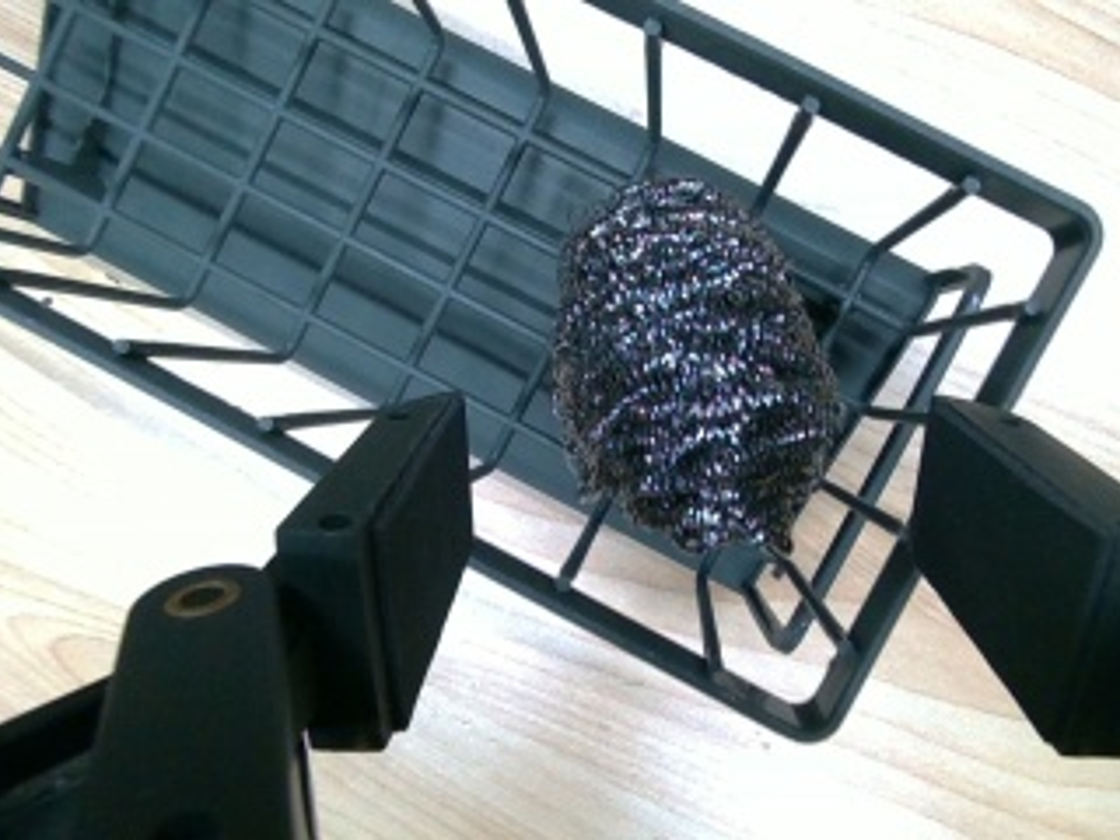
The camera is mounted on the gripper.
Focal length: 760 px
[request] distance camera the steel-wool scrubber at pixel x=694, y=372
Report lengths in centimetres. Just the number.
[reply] 12.3
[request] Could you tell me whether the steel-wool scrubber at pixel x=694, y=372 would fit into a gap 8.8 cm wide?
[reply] Yes.
